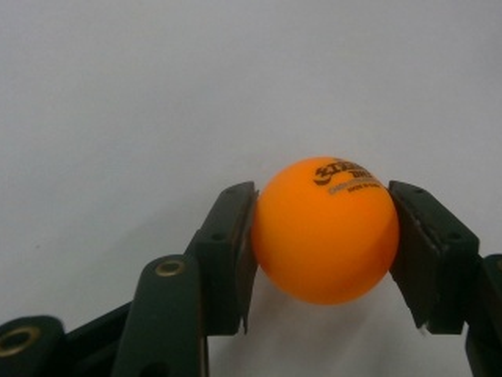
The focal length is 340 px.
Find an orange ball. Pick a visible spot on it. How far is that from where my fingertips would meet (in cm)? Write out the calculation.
Where the fingertips would meet: pixel (317, 211), depth ≈ 11.4 cm
Orange ball: pixel (327, 223), depth ≈ 6.7 cm
Forward = object depth - fingertip depth = 6.7 - 11.4 = -4.7 cm
Right of the fingertips ≈ -0.2 cm
Down from the fingertips ≈ -0.1 cm
Distance = √(forward² + right² + down²) = √((-4.7)² + (-0.2)² + (-0.1)²) = 4.7 cm
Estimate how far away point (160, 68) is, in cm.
16.7
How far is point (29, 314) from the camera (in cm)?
10.8
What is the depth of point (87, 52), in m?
0.164
